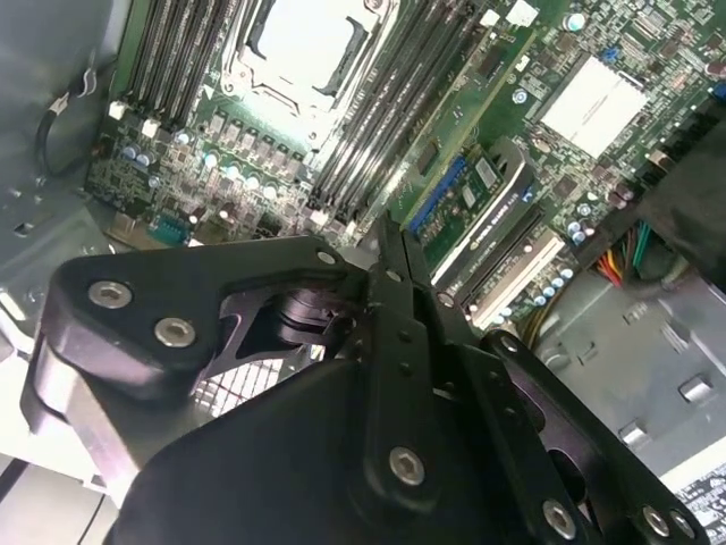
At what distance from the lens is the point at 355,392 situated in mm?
82

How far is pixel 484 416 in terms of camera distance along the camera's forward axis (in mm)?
84

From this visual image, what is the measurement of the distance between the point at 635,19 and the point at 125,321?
286 millimetres

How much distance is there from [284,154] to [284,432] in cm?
23.4

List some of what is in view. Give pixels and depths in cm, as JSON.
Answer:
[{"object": "socket", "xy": [307, 40], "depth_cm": 24.4}]

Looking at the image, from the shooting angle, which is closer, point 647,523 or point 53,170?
point 647,523

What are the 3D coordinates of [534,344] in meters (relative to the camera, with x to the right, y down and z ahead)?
(0.128, 0.056, 0.331)

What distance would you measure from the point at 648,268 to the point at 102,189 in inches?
13.78

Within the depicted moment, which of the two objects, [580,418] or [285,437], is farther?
[580,418]

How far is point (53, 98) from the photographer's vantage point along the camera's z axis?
0.227 meters

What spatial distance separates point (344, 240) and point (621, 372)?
18.9cm

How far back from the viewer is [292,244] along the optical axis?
116mm

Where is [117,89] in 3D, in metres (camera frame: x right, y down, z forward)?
(-0.146, -0.108, 0.267)

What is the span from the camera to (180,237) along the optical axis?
312mm

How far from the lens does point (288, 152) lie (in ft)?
0.932

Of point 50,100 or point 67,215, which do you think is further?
point 67,215

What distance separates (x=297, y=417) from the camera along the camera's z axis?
0.073 metres

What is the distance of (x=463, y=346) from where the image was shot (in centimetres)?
10.5
